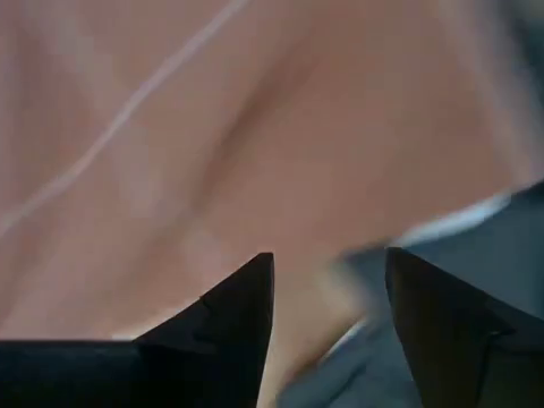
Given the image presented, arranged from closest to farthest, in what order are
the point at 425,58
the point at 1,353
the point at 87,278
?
the point at 1,353, the point at 425,58, the point at 87,278

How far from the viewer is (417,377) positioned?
3.24 inches

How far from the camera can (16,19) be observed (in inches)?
7.91

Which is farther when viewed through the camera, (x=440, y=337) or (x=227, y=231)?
(x=227, y=231)

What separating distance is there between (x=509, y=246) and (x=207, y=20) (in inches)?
7.34

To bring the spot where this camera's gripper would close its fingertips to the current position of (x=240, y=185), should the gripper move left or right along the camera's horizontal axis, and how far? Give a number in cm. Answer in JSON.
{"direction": "left", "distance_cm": 3.5}

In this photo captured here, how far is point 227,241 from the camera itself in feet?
0.731

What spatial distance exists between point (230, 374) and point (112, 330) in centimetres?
21.5

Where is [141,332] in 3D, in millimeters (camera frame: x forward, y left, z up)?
(248, 86, -85)

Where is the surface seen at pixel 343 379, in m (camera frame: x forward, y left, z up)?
(0.229, -0.046, -0.112)

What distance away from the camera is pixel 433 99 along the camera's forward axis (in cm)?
18.8

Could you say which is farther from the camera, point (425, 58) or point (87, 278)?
point (87, 278)

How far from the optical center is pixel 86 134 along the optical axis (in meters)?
0.214

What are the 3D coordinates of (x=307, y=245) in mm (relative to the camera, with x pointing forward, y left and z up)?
(218, -22, -25)

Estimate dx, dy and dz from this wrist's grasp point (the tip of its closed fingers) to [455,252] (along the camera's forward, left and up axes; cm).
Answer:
(6.6, -7.3, -0.4)

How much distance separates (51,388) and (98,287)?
22.6cm

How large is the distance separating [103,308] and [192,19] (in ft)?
0.609

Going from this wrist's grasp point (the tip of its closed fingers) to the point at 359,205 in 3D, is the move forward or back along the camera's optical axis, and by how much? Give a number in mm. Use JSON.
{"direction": "forward", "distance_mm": 99}

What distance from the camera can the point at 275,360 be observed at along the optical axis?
0.243 m

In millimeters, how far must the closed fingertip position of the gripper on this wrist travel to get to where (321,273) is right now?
116

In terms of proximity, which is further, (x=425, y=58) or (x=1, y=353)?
(x=425, y=58)

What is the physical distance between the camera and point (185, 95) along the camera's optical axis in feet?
0.662

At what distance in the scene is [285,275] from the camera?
225 mm

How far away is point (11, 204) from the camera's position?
232mm

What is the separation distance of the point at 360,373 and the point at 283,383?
2.17 inches

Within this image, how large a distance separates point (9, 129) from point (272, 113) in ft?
0.497

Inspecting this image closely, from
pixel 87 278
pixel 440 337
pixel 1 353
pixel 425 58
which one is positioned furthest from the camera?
pixel 87 278
